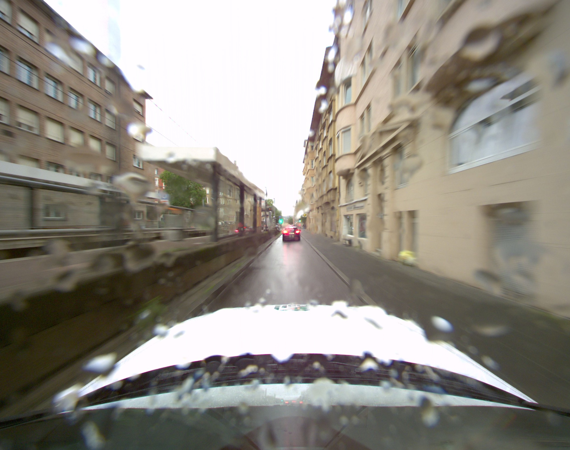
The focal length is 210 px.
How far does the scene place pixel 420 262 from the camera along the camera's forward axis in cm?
697

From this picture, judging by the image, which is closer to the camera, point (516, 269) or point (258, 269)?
point (516, 269)

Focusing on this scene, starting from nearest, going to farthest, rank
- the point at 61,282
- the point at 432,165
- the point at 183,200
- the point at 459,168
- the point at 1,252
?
the point at 61,282
the point at 459,168
the point at 432,165
the point at 1,252
the point at 183,200

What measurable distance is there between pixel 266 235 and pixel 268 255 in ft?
22.9

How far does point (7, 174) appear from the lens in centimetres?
770

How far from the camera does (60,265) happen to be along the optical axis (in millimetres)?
2871

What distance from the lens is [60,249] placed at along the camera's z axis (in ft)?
32.7

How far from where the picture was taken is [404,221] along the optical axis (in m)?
7.96

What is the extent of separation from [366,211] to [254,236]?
6.43 metres

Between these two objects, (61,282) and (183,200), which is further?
(183,200)

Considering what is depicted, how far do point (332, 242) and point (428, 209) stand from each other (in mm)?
11513

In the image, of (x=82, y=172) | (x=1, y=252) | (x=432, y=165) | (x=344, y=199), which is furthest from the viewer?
(x=82, y=172)

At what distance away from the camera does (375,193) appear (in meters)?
10.8

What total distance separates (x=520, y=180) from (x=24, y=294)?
6876 mm

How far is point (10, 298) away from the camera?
160 cm

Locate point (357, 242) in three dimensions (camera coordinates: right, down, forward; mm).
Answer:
(4334, 1181, 13507)

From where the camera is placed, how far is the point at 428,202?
6560 millimetres

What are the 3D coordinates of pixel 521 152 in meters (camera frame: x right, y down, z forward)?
(4.34, -1.31, 3.98)

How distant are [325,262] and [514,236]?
542 centimetres

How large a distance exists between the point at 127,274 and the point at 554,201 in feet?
21.0

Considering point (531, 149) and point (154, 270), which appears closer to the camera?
point (154, 270)

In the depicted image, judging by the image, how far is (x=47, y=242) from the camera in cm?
882

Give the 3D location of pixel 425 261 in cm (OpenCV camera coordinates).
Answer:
(429, 117, 670)
